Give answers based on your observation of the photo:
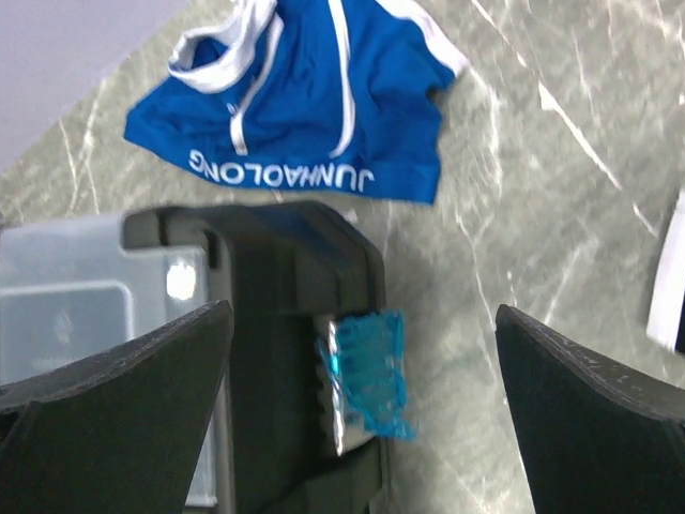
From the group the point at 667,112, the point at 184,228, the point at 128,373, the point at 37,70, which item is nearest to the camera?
the point at 128,373

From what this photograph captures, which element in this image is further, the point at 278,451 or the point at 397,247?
the point at 397,247

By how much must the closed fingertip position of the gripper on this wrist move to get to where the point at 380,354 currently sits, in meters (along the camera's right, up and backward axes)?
(0.015, -0.037, -0.113)

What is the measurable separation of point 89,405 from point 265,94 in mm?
351

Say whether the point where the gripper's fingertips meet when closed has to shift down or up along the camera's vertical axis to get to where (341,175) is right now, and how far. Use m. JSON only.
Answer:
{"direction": "up", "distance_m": 0.082}

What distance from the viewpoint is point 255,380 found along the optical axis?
198 mm

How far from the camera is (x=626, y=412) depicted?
0.220 ft

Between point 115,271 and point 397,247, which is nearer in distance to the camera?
point 115,271

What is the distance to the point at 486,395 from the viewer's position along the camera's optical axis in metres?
0.344

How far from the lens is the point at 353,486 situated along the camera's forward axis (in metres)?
0.226

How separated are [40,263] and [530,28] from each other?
357mm

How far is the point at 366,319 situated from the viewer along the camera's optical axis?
0.251 m

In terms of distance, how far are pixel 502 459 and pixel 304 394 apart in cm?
19.6

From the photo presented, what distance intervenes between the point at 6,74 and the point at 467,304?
44.9 cm

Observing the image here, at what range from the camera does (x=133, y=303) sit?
0.650 ft

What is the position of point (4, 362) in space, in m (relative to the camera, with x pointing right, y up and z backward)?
(-0.153, -0.048, -0.221)

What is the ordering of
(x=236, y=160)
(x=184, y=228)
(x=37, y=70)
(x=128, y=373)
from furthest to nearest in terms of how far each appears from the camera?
(x=37, y=70)
(x=236, y=160)
(x=184, y=228)
(x=128, y=373)

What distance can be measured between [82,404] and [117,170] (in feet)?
1.462

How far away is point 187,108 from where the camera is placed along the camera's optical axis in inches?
16.26

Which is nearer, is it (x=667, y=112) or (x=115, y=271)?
(x=115, y=271)

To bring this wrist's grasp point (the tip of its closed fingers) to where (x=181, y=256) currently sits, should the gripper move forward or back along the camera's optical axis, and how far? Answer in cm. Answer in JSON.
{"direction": "forward", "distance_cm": 4.3}

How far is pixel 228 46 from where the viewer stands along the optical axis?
379mm

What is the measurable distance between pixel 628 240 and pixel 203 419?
311mm

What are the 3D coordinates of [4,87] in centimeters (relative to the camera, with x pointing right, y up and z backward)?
(-30.6, 15.4, -44.4)

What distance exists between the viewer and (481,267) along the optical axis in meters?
0.350

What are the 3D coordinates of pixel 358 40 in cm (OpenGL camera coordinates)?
(1.3, 17.4, -37.2)

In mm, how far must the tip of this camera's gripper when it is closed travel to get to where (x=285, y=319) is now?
74
